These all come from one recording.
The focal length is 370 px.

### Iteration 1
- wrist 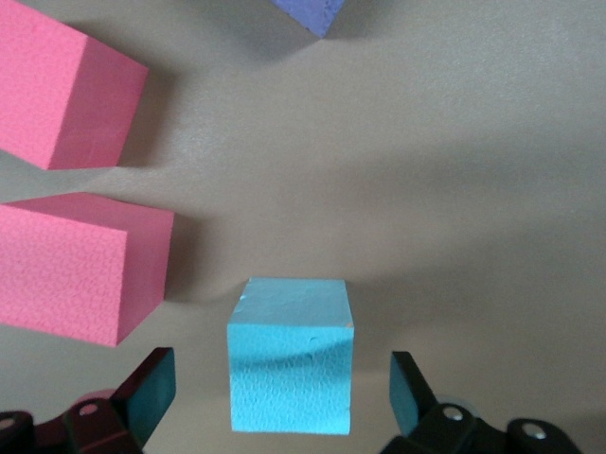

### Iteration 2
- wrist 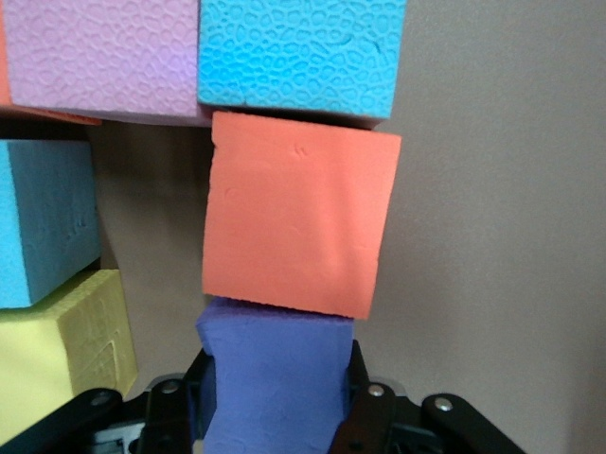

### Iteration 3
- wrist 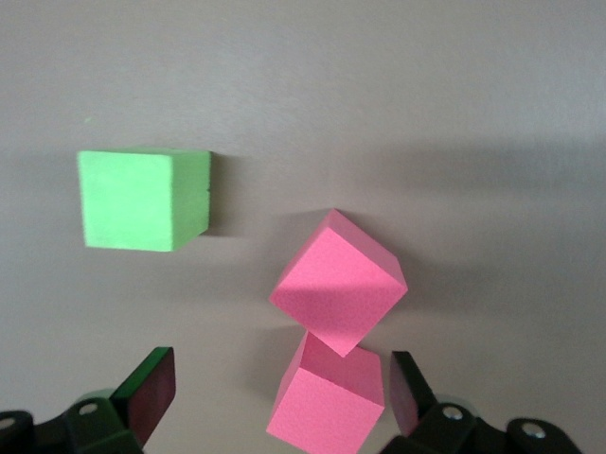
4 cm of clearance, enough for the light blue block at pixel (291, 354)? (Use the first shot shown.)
Nope
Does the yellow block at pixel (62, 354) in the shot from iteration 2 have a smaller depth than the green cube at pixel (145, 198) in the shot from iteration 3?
Yep
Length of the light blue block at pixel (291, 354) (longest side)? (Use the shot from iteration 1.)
8.1 cm
